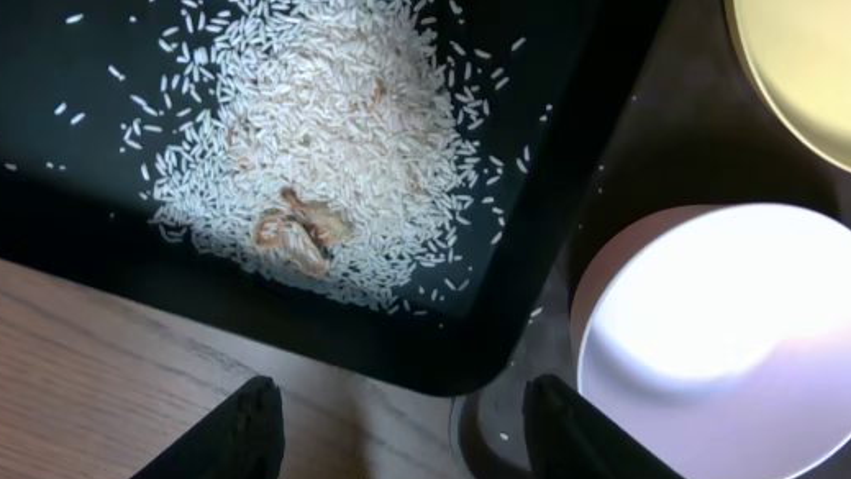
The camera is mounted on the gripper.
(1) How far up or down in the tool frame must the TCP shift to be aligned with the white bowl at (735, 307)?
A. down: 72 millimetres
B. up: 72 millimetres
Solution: A.
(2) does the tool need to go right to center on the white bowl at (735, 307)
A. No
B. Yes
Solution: B.
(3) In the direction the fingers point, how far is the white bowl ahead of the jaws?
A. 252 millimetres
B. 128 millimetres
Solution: B.
